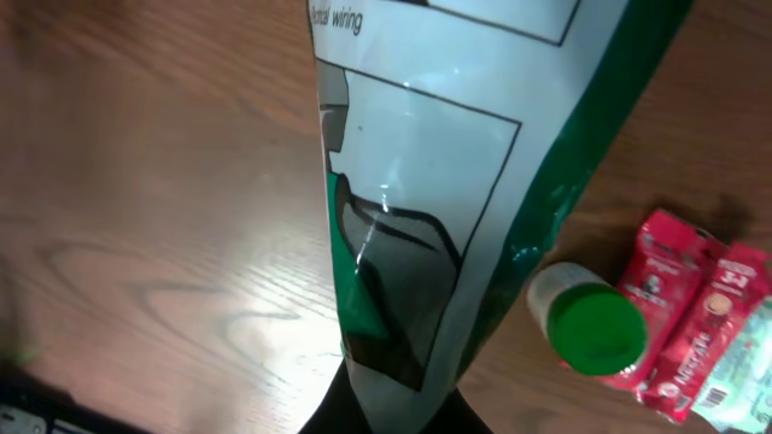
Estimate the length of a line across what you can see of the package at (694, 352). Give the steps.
True span ≈ 16.1 cm
Opposite edges: (658, 410), (760, 251)
Span in the image = √((760 - 658)² + (410 - 251)²) = 189 px
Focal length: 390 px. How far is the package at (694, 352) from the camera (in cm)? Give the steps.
Depth = focal length · true span / span in the image = 390 · 16.1 / 189 = 33.2 cm
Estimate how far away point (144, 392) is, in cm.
43.8
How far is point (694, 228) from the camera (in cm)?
33.2
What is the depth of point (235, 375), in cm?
42.2
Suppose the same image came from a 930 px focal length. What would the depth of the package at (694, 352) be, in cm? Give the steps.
Depth = focal length · true span / span in the image = 930 · 16.1 / 189 = 79.2 cm
